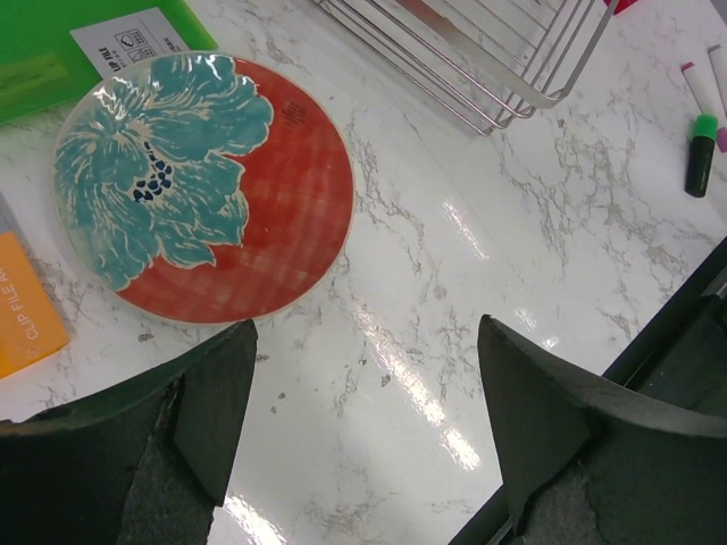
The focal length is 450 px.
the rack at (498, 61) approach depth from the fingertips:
25.0 centimeters
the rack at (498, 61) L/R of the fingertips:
right
